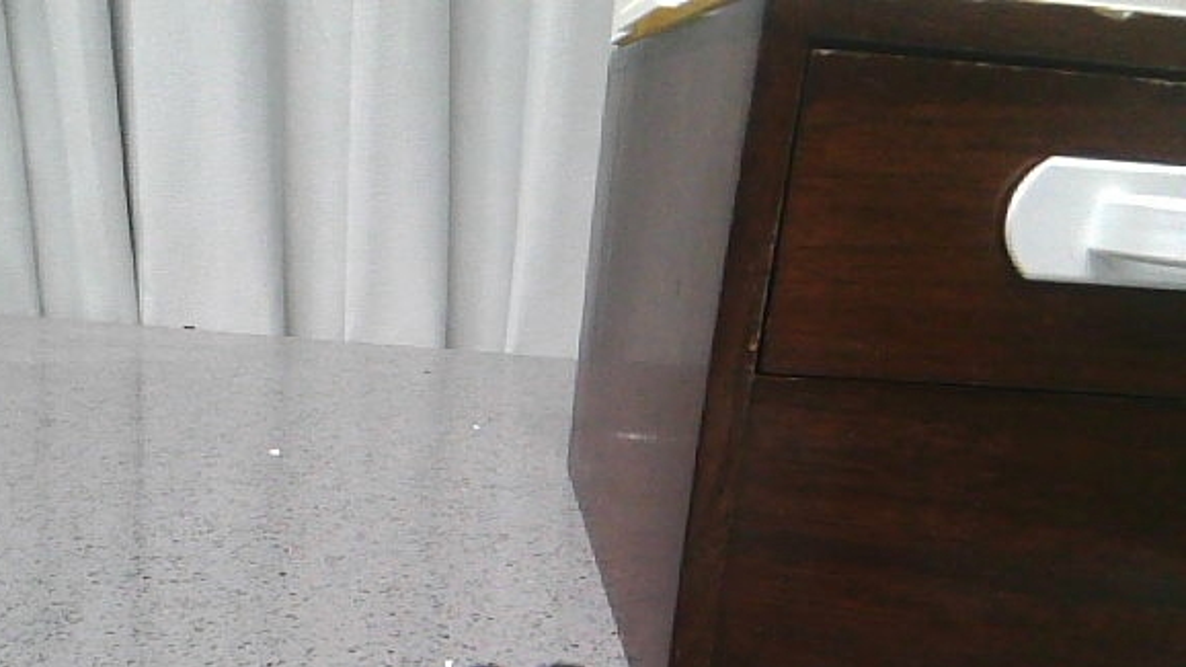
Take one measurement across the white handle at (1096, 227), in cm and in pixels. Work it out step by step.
Actual size: about 3.1 cm
Edge pixels: (1092, 285), (1101, 160)
Apparent size = sqrt((1101 - 1092)^2 + (285 - 160)^2) = 125 px
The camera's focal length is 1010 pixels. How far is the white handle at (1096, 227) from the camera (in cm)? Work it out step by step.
Distance from the camera = focal length * actual size / apparent size = 1010 * 3.1 / 125 = 25.0 cm
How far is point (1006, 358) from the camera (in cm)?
27.0
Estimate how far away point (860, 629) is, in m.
0.294
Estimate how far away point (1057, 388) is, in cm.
27.4
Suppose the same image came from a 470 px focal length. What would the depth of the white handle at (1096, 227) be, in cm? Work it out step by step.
Distance from the camera = focal length * actual size / apparent size = 470 * 3.1 / 125 = 11.7 cm
